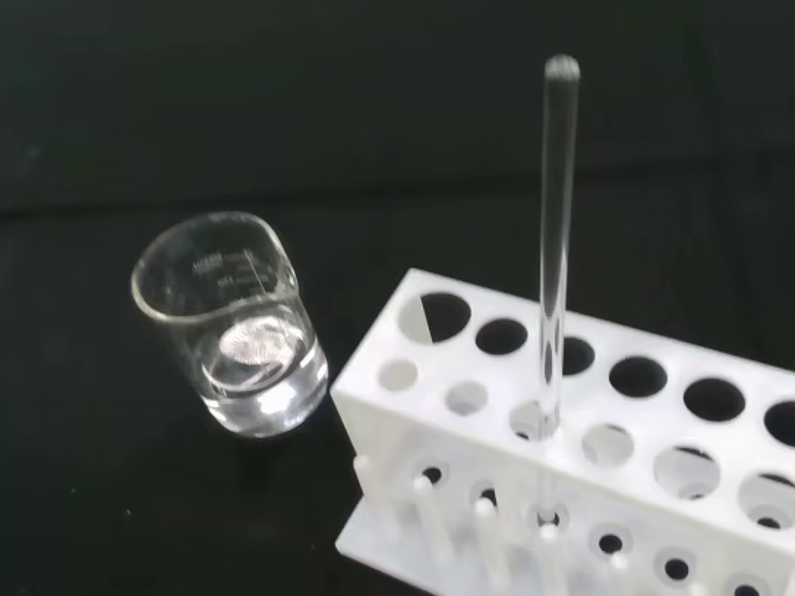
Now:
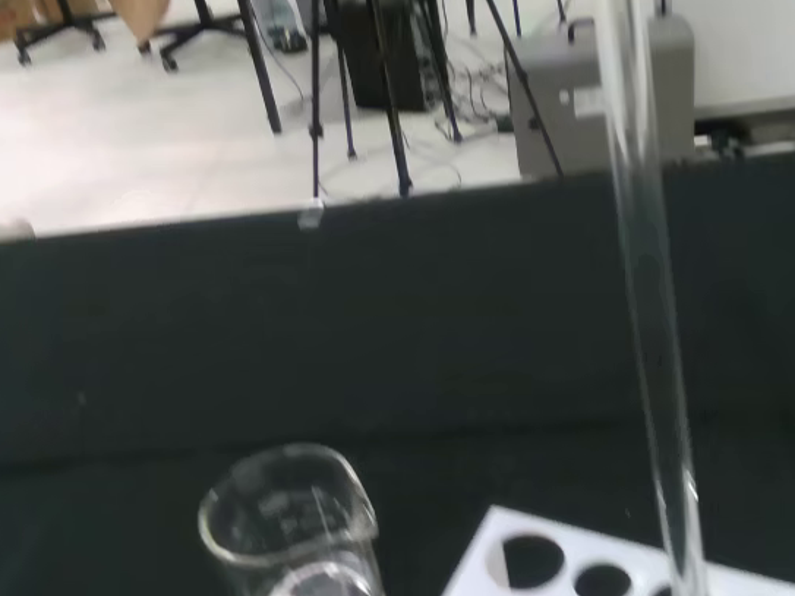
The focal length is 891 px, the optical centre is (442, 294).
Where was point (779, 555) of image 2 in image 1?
[685, 303]
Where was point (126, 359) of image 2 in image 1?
[71, 112]
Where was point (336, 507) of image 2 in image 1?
[266, 267]
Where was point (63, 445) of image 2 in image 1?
[16, 200]
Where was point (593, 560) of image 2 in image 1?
[496, 316]
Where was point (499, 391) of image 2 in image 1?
[441, 147]
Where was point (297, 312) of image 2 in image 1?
[241, 62]
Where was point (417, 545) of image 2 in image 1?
[355, 296]
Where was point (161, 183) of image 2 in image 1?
out of view
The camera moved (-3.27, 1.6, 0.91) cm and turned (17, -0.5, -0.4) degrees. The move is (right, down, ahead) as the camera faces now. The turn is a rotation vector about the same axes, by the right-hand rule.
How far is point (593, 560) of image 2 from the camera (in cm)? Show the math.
In image 1: (496, 316)
Lens distortion: small
Without the rotation = (496, 316) rotated by (-17, 0.5, 0.4) degrees = (506, 591)
Shift in x = 506 - 593 = -87 px
Pixels from centre = 506 - 442 = 64 px
Depth = (focal length * move right - pixels from centre * move ahead) / shift = (891 * (-3.27) - 64 * 0.91) / (-87) = (-2913.57 - 58.24) / (-87) = -2971.81 / (-87) = 34.2 cm
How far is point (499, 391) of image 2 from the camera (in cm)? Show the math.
In image 1: (441, 147)
Lens distortion: small
Without the rotation = (441, 147) rotated by (-17, 0.5, 0.4) degrees = (449, 413)
Shift in x = 449 - 499 = -50 px
Pixels from centre = 449 - 442 = 7 px
Depth = (focal length * move right - pixels from centre * move ahead) / shift = (891 * (-3.27) - 7 * 0.91) / (-50) = (-2913.57 - 6.37) / (-50) = -2919.94 / (-50) = 58.4 cm
